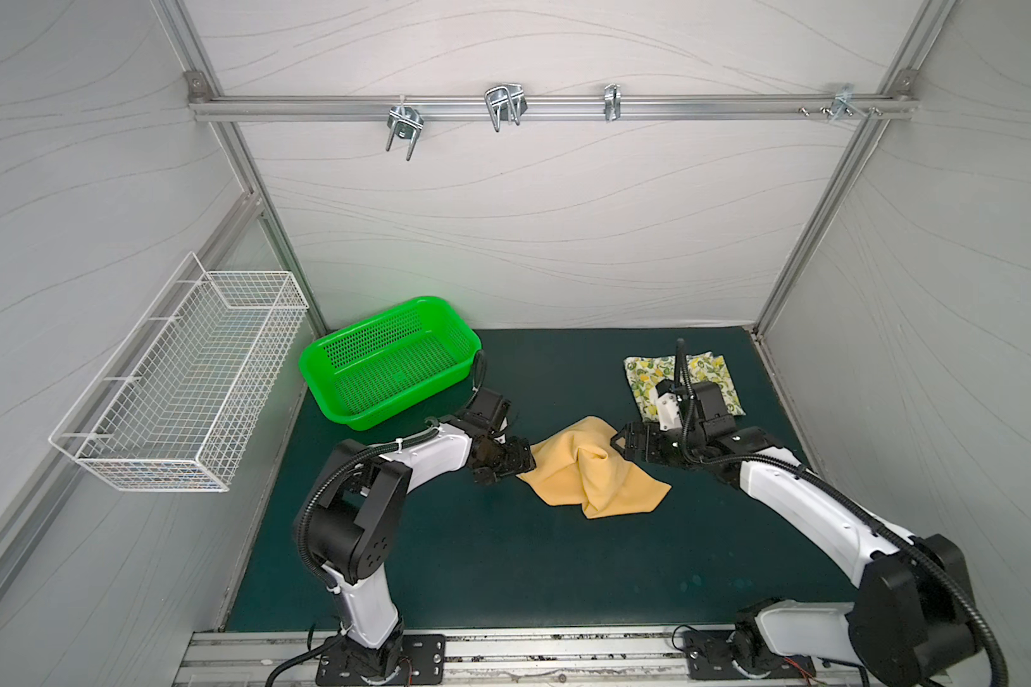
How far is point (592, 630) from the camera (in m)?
0.784
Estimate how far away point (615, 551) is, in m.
0.880
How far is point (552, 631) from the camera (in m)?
0.788
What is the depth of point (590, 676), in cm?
74.3
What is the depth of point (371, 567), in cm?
49.3
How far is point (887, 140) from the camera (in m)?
0.866
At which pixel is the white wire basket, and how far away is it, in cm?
(209, 351), 76.5 cm
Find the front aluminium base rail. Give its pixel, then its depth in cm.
(523, 665), 75.5 cm
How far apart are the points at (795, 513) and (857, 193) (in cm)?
75.6
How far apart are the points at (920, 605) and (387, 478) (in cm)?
52.2
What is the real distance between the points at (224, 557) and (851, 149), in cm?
142.4
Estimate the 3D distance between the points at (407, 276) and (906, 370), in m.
1.032
